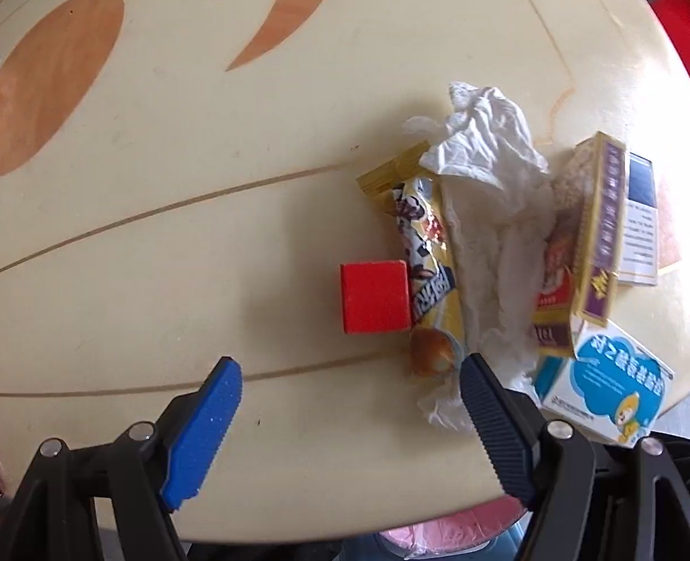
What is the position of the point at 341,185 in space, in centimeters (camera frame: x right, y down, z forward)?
(-0.2, -5.0, 17.8)

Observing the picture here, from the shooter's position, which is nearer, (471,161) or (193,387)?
(471,161)

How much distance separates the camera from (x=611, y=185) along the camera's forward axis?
0.379 feet

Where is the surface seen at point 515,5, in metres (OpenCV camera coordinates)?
(0.126, -0.205, 0.179)

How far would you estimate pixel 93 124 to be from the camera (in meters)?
0.178

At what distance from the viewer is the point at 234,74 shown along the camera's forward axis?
17.8 centimetres

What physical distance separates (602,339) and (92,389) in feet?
1.015

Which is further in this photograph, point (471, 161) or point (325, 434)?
point (325, 434)

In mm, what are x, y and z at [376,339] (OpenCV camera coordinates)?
(16, 30, 177)

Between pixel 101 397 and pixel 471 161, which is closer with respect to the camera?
pixel 471 161

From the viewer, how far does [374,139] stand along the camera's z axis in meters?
0.178

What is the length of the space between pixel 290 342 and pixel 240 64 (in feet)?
0.548

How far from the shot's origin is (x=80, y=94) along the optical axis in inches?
7.00

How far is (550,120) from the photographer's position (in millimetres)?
178

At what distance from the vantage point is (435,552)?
36.1cm

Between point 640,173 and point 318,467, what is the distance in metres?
0.266

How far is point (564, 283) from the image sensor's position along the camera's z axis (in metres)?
0.128

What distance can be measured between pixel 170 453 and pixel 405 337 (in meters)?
0.133

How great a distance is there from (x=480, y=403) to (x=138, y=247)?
188mm

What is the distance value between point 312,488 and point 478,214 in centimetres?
17.3

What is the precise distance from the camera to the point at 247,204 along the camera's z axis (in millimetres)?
178
